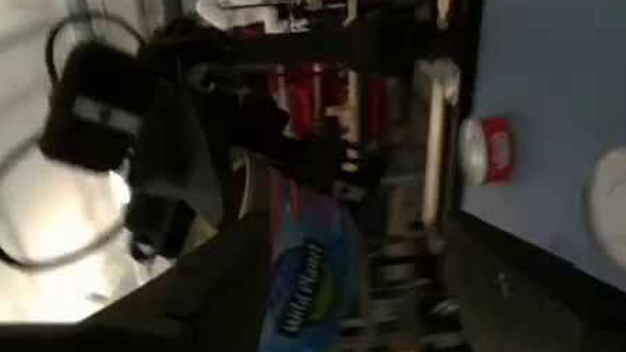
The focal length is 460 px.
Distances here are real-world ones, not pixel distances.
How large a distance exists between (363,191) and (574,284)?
0.22 meters

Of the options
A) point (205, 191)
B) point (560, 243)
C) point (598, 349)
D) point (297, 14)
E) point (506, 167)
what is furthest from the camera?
point (297, 14)

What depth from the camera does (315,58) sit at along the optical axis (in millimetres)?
587

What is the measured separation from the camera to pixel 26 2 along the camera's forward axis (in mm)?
3528

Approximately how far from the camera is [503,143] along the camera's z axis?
51.0cm

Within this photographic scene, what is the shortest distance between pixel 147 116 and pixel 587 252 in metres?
0.37

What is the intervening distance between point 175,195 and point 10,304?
4.09m

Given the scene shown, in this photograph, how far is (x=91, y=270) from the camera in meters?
4.45

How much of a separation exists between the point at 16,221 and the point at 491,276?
3991mm

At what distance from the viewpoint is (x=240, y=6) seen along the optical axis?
2358 mm

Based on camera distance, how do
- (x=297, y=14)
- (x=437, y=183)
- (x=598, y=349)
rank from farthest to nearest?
(x=297, y=14)
(x=437, y=183)
(x=598, y=349)

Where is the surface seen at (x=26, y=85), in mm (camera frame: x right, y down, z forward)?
(-2240, -710, 3582)

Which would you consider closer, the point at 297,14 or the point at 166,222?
the point at 166,222

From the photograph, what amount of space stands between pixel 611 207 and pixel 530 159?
17.7 centimetres

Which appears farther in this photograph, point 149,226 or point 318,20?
point 318,20

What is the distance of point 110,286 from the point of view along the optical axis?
474.5 centimetres

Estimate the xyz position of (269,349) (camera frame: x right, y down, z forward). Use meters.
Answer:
(-0.016, 0.063, 0.170)

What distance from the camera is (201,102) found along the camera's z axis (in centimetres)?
21.8

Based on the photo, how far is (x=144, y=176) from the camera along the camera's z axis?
8.99 inches

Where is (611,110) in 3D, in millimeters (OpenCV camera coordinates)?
(229, -50, 339)

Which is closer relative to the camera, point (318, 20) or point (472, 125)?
point (472, 125)

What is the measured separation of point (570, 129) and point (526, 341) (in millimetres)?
384

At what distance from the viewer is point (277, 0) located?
2.37m
